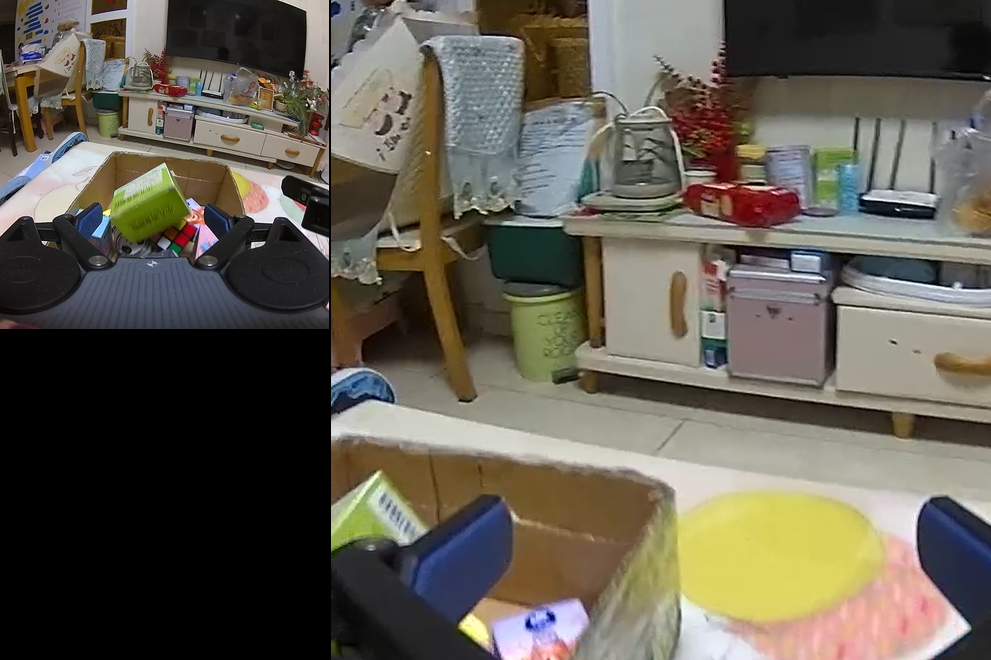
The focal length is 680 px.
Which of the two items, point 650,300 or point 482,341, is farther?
point 482,341

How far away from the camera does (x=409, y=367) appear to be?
1.68 metres

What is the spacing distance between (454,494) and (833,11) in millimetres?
1257

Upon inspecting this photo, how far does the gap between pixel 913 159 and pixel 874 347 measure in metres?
0.44

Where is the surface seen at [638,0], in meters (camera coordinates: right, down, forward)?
(-0.061, -0.760, 1.442)

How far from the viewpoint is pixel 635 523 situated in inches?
11.60

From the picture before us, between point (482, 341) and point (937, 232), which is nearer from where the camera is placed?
point (937, 232)

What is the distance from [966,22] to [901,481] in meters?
0.90

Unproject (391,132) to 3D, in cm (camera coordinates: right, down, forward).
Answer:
(-56.7, -41.2, 130.3)

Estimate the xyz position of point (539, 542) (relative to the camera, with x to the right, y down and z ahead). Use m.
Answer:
(-0.060, 0.103, 0.317)

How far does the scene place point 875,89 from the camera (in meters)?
1.30

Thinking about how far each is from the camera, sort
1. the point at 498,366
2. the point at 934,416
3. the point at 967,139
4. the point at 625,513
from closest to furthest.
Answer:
the point at 625,513, the point at 967,139, the point at 934,416, the point at 498,366

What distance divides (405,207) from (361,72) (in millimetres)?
315

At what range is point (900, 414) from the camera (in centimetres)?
120.9

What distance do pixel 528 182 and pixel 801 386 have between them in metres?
0.81

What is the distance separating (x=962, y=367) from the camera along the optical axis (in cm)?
110.4

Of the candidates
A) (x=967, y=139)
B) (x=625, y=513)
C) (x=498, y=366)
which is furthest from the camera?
(x=498, y=366)

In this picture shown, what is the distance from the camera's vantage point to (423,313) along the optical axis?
192.5 cm

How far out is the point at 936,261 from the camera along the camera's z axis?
3.809 feet

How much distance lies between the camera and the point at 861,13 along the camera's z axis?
4.025 ft

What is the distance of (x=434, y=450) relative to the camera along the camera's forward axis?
327 millimetres

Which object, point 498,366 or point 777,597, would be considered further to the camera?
point 498,366

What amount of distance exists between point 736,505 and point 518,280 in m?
1.22
